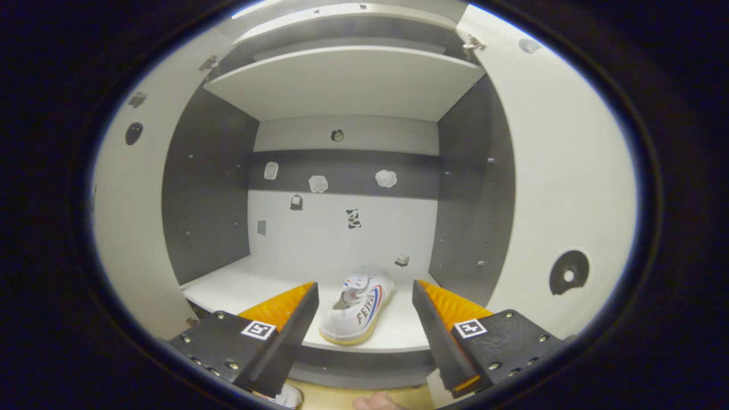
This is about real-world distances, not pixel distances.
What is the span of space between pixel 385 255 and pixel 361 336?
276 millimetres

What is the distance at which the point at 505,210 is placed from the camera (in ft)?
0.534

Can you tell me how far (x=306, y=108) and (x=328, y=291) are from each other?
472 millimetres

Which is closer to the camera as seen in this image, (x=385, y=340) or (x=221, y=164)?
(x=385, y=340)

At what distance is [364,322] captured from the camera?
0.595 ft

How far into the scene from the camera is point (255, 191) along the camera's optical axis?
43.6 cm

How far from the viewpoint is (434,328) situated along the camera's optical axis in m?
0.080

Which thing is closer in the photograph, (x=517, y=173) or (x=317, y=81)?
(x=517, y=173)

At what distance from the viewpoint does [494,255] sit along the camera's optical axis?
174 mm

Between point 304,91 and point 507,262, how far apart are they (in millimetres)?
458

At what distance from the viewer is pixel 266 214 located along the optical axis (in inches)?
17.40

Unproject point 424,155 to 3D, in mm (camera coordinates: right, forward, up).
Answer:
(142, 411, 149)

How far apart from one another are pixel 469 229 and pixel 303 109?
0.464m

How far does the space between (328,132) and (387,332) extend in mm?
485

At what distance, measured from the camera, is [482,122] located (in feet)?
0.643

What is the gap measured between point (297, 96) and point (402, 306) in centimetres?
51.8

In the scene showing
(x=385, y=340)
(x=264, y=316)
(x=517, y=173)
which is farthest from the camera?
(x=385, y=340)

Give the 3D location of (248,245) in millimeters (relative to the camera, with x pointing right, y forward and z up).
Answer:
(-341, 440, -120)

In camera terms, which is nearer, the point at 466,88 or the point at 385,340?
the point at 385,340

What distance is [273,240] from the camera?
1.469 feet

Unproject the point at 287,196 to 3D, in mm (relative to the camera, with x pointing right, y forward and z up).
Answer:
(-199, 436, 37)

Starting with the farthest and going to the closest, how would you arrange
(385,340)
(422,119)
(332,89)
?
(422,119) > (332,89) > (385,340)

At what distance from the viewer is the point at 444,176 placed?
14.83 inches
